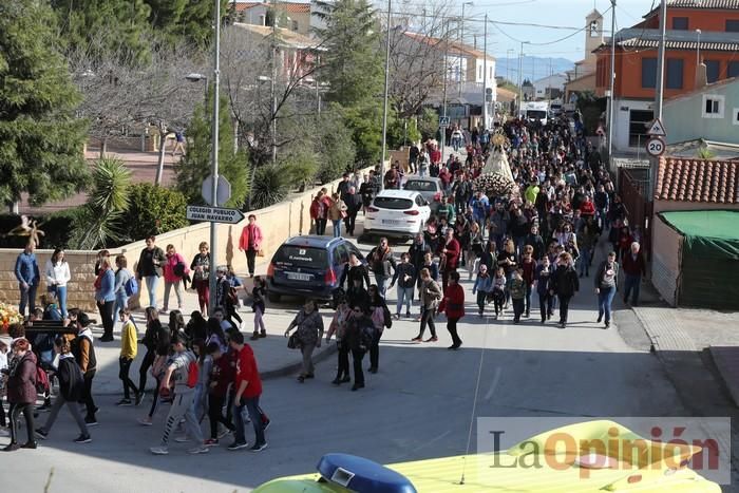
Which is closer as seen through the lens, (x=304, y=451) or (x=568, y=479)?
(x=568, y=479)

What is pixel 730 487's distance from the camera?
12938mm

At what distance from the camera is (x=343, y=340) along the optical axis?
1762 centimetres

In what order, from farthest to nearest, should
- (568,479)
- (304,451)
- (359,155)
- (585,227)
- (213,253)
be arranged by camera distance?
(359,155) > (585,227) > (213,253) > (304,451) > (568,479)

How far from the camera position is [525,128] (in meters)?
73.8

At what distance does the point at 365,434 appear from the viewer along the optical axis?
14867mm

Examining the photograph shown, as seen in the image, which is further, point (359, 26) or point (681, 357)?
point (359, 26)

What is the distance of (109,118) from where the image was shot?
40312 mm

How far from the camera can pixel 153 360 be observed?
15.9 meters

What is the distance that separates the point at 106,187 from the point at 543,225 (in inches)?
454

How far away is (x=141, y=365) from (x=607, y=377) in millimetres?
7557

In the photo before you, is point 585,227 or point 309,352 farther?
point 585,227

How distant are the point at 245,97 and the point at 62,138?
16291 mm

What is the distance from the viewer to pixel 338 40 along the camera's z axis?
168 ft

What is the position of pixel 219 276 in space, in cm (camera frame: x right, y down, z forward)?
(-263, 52, 2036)

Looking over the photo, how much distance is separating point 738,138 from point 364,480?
45.3 metres

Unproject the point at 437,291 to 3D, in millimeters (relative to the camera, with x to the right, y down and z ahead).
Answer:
(1214, 810, 20797)

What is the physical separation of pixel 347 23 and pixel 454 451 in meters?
38.9

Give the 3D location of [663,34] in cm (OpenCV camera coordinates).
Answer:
(748, -540, 2966)

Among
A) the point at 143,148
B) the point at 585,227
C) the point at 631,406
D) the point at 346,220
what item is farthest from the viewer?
the point at 143,148

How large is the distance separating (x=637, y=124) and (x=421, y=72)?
512 inches

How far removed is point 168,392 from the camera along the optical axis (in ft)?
48.1

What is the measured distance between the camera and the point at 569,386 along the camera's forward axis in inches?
714
